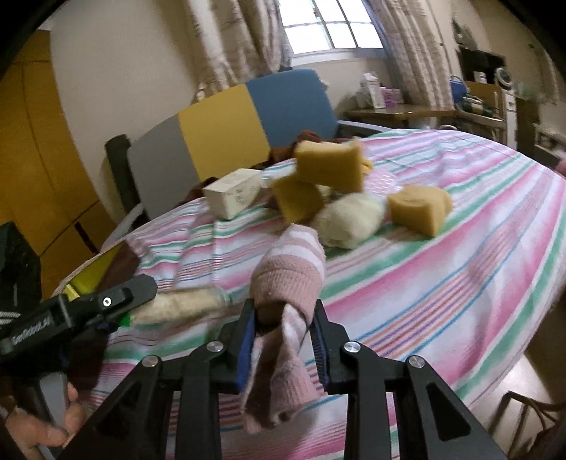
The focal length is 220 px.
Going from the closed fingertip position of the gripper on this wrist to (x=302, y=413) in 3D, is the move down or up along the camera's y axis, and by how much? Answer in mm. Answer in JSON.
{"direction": "down", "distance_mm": 68}

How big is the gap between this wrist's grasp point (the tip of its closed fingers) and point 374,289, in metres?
0.082

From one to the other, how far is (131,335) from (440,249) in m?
0.348

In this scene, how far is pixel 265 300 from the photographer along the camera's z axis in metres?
0.102

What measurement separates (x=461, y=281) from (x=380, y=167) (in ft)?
0.966

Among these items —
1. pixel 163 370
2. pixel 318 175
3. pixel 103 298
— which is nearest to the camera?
pixel 163 370

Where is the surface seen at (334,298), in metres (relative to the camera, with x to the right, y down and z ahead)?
(0.043, 0.042, 0.171)

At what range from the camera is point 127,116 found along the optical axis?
36.88 inches

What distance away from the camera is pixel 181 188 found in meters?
0.999

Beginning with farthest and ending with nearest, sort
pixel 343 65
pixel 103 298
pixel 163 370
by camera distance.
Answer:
pixel 343 65, pixel 103 298, pixel 163 370

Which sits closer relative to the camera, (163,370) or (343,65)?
(163,370)

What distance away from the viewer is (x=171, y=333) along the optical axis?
0.619 ft

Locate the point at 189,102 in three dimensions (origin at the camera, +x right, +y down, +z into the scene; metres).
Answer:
(-0.554, -0.873, 1.011)

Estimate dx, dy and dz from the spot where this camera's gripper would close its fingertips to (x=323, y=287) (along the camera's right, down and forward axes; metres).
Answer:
(0.035, -0.001, 0.054)

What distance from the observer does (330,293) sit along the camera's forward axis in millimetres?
176

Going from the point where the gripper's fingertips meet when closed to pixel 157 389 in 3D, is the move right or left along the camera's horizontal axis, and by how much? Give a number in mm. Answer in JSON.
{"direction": "left", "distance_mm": 43}

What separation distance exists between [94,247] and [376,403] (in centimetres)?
154.6

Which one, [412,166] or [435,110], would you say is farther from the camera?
[435,110]

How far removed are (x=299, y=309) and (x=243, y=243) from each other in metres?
0.193

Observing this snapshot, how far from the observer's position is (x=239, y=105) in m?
0.883

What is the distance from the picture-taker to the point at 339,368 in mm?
69

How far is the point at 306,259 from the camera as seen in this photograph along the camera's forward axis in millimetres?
115

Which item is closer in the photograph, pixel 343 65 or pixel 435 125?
pixel 435 125

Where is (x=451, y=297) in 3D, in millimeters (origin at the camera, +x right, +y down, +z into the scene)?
(134, 40, 129)

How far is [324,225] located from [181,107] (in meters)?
1.325

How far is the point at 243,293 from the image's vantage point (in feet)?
0.667

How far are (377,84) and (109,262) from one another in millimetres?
1450
